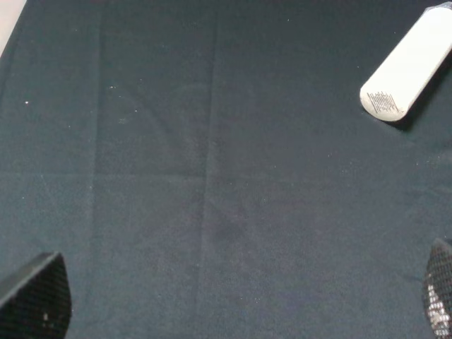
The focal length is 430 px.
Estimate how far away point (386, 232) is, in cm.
38.3
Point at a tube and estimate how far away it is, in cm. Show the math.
Location: (410, 66)
Edge pixels: (396, 46), (432, 76)
Size in the image = √((432 − 396)² + (76 − 46)²) = 47 px
Actual size ≈ 4.8 cm
Depth = focal length × actual size / size in the image = 430 × 4.8 / 47 = 43.9 cm
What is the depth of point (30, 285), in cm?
9.6
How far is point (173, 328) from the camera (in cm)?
33.2
